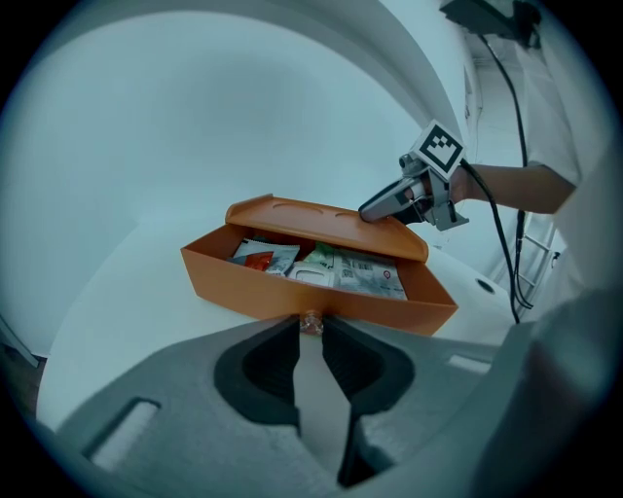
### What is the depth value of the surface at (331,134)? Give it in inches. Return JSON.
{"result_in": 15.4}

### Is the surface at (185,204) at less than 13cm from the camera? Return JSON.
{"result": false}

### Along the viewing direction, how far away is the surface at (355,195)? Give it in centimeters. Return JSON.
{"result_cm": 57.2}

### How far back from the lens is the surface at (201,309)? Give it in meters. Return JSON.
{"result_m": 0.142}

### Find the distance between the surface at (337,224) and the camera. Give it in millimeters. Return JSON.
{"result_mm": 180}

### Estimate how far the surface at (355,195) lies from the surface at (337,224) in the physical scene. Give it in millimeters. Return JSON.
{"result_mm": 458}

